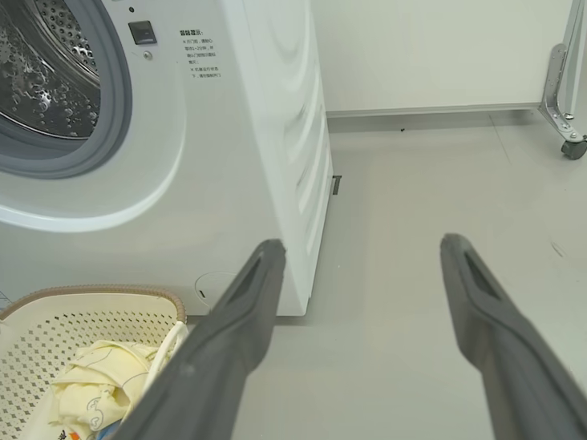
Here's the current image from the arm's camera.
<question>Give me the depth of pixel column 513, row 213.
(A) 75.5 cm (B) 141.9 cm</question>
<answer>(A) 75.5 cm</answer>
<question>What depth would a depth sensor at the camera report for the white washing machine near column 229, row 173?
(A) 33.6 cm (B) 47.2 cm</question>
<answer>(B) 47.2 cm</answer>
<question>Which is farther away in this picture, pixel column 398, row 50 or pixel column 546, row 318?
(A) pixel column 546, row 318 (B) pixel column 398, row 50</question>
<answer>(B) pixel column 398, row 50</answer>
